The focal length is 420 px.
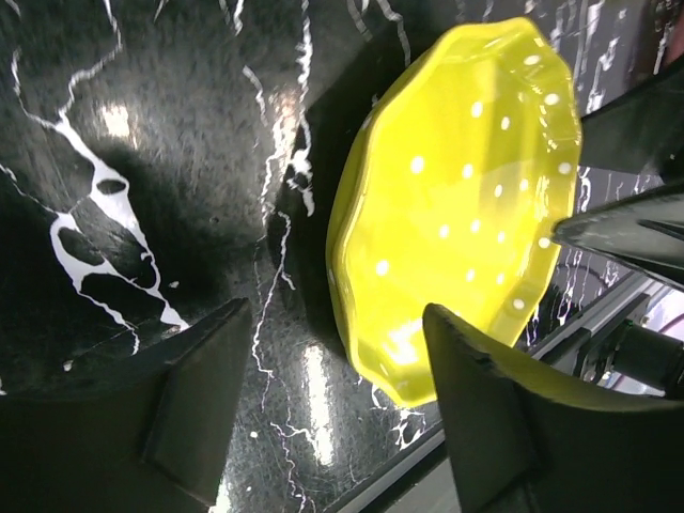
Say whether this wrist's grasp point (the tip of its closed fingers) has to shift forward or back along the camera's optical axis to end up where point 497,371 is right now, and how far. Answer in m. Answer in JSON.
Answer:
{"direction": "back", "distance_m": 0.064}

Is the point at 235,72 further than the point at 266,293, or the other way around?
the point at 266,293

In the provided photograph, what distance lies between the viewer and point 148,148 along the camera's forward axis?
4.90 inches

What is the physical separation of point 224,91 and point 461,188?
0.127m

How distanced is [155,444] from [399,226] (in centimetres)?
13.9

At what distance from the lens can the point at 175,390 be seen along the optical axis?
0.270 ft

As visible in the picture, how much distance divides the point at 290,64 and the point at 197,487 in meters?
0.132

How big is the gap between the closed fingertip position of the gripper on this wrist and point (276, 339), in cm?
4.1

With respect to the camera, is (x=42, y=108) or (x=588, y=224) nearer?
(x=42, y=108)

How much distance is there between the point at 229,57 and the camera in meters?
0.132

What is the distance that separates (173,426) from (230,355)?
40 mm

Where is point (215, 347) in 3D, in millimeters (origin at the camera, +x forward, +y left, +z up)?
(107, 33, -23)

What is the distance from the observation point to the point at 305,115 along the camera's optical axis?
15.5 centimetres

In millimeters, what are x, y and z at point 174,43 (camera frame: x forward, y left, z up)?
(121, 49, 64)

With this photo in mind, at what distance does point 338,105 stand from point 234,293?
83 millimetres

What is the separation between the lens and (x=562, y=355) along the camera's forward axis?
421 millimetres

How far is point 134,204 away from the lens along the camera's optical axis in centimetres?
12.6

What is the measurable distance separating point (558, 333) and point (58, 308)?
406 mm

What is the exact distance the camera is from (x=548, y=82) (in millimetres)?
219

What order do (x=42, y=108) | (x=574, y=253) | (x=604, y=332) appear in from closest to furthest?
(x=42, y=108), (x=574, y=253), (x=604, y=332)

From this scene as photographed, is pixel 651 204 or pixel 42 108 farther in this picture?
pixel 651 204

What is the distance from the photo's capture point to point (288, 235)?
0.166 m

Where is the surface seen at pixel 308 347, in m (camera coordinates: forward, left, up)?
(0.191, 0.016, -0.040)

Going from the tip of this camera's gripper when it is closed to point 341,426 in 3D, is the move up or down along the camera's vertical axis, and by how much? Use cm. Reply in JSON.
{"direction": "down", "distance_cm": 7.0}

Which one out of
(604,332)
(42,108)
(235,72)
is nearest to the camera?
(42,108)

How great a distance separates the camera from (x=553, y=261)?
0.894 feet

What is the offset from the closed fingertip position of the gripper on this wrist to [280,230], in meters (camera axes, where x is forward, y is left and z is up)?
(0.014, 0.023, 0.031)
